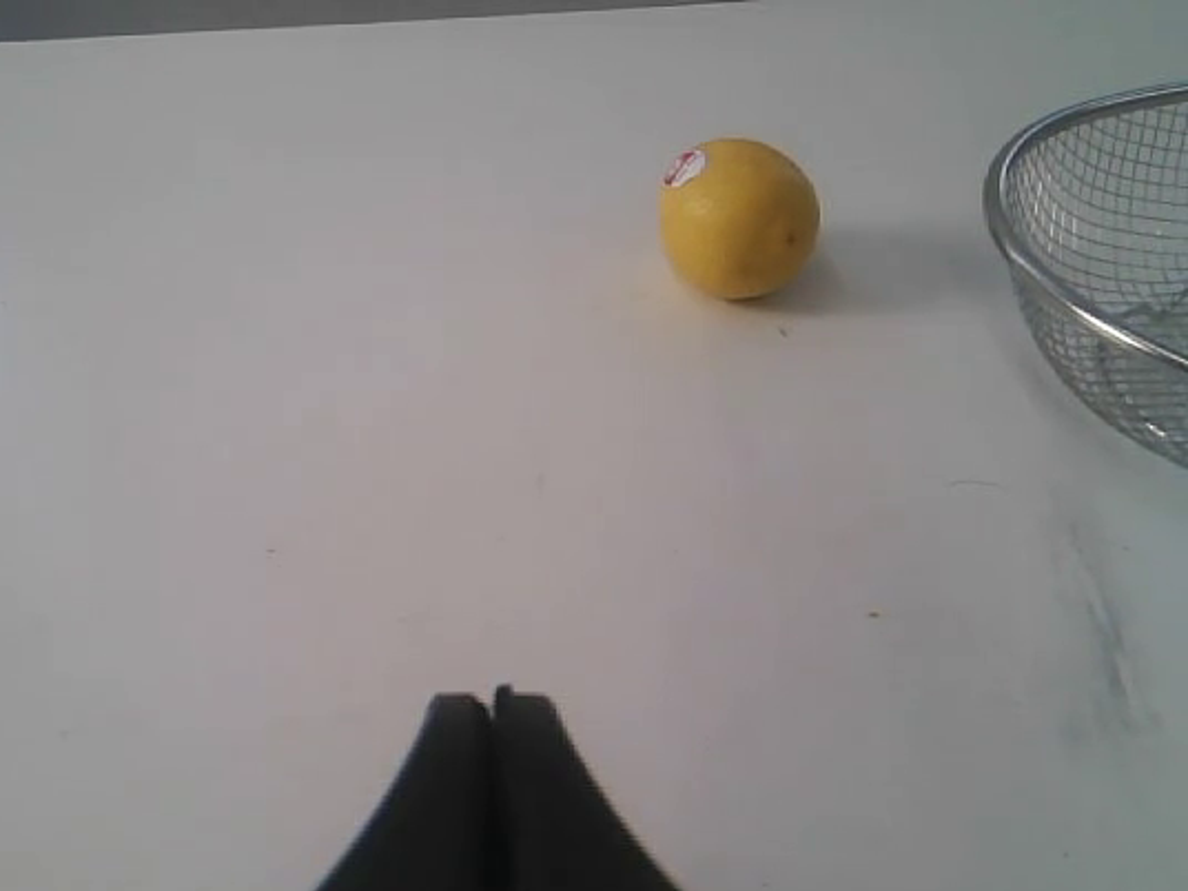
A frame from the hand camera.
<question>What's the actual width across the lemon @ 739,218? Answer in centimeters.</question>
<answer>5.6 cm</answer>
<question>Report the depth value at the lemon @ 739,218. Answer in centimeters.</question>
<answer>38.2 cm</answer>
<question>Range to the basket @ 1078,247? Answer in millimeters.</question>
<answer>399 mm</answer>
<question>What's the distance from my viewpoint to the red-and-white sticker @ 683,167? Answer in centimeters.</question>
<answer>39.9 cm</answer>
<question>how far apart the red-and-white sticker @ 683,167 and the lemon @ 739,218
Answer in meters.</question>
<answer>0.033 m</answer>
